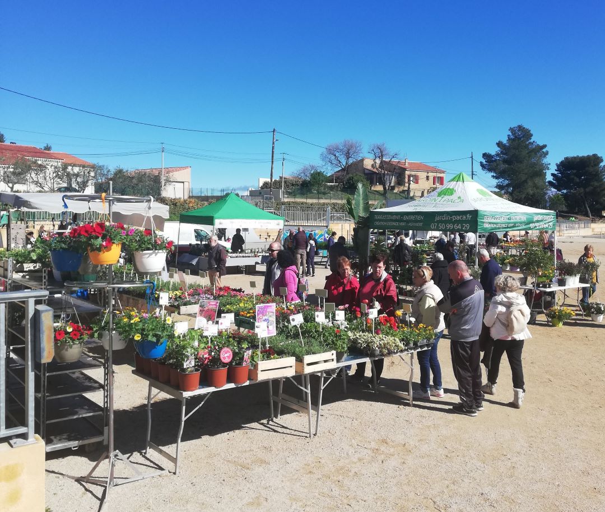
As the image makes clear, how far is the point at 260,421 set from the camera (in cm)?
556

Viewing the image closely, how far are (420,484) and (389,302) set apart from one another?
2545mm

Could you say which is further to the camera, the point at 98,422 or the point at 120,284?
the point at 98,422

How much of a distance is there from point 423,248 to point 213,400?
43.1 feet

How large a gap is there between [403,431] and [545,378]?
9.12 ft

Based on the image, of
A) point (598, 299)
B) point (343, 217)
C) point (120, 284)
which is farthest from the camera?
point (343, 217)

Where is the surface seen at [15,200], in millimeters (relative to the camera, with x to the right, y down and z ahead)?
(-4472, -861, 8594)

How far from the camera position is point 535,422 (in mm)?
5605

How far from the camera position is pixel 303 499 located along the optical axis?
13.2ft

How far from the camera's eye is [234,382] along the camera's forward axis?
4633 mm

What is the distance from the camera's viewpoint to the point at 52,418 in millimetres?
4699

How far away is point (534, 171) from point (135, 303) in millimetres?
61445

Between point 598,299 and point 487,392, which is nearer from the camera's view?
point 487,392

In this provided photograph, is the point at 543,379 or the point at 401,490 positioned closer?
the point at 401,490

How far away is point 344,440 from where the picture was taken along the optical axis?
513 cm

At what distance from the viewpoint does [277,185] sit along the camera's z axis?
5841cm

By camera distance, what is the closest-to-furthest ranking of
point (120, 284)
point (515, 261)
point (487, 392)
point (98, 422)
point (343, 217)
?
1. point (120, 284)
2. point (98, 422)
3. point (487, 392)
4. point (515, 261)
5. point (343, 217)

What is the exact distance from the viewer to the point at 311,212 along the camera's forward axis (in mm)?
36031

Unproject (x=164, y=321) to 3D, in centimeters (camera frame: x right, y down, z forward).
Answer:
(-110, 53, 440)

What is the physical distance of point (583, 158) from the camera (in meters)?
64.3

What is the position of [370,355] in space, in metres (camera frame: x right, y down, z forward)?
(0.69, 1.02, 5.61)

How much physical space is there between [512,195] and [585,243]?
22.1 metres

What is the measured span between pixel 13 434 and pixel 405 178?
245 ft
